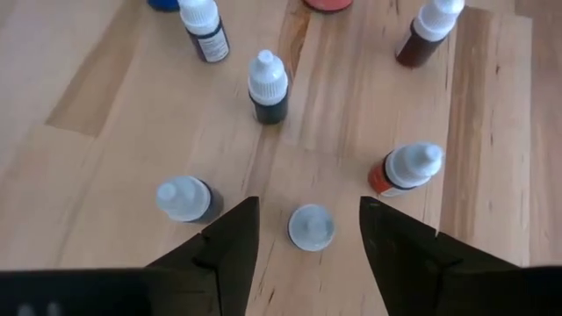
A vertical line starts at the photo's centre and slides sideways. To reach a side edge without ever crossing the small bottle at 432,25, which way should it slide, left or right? left
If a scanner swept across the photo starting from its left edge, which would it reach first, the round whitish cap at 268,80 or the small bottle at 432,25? the round whitish cap
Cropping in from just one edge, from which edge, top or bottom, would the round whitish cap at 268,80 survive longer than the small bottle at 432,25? top
